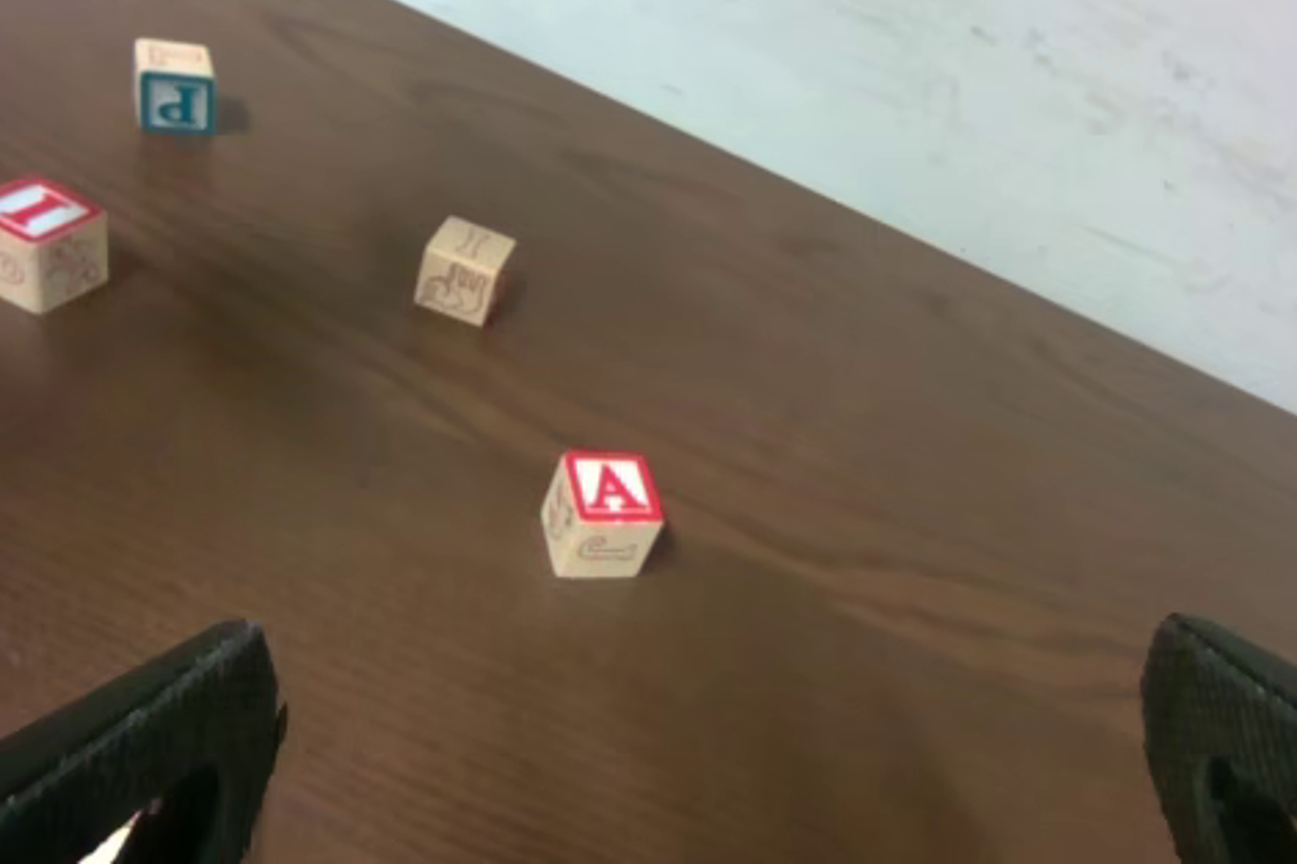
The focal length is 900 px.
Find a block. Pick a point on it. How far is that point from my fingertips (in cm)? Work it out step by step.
Where the fingertips would meet: pixel (693, 692), depth ≈ 9.5 cm
Block: pixel (31, 227), depth ≈ 28.6 cm
Forward = object depth - fingertip depth = 28.6 - 9.5 = 19.1 cm
Right of the fingertips ≈ -21.4 cm
Down from the fingertips ≈ -7.9 cm
Straight-line distance = sqrt(forward^2 + right^2 + down^2) = sqrt(19.1^2 + (-21.4)^2 + (-7.9)^2) = 29.8 cm
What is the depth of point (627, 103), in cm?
61.7
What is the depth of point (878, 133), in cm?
59.9
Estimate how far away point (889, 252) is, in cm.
58.0
